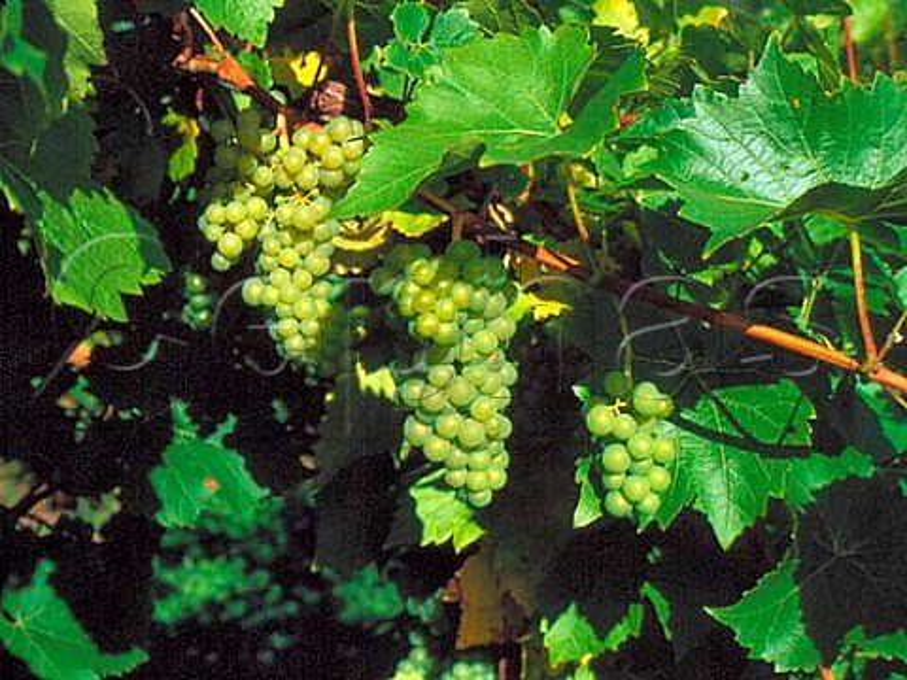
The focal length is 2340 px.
Is the separation between the grapevine stem at column 862, row 297 and the camera under 0.47 m? no
is the camera less than 0.88 m away from the vine leaf at column 490, row 114 no
Estimate how far from the lens the grape bunch at column 284, row 225 is. Use metres. Roughly is fine. 1.2
Tell me the distance from the viewpoint to the surface at column 182, row 435. Use metres. Roughly is fine. 1.5
